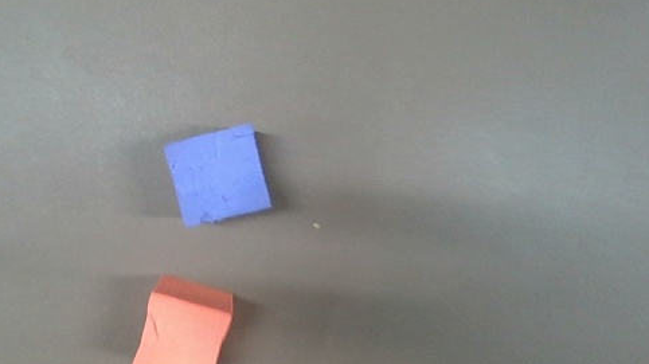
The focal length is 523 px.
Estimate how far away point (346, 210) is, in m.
0.417
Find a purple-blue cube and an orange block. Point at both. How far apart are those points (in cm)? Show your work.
Purple-blue cube: pixel (216, 173), depth ≈ 35.3 cm
Orange block: pixel (183, 334), depth ≈ 36.8 cm
Difference in the image plane ≈ 11.5 cm
Depth difference = 36.8 - 35.3 = 1.5 cm
Total distance = sqrt(difference in the image plane^2 + depth difference^2) = sqrt(11.5^2 + 1.5^2) = 11.6 cm
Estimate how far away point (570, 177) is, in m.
0.420
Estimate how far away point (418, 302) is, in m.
0.430
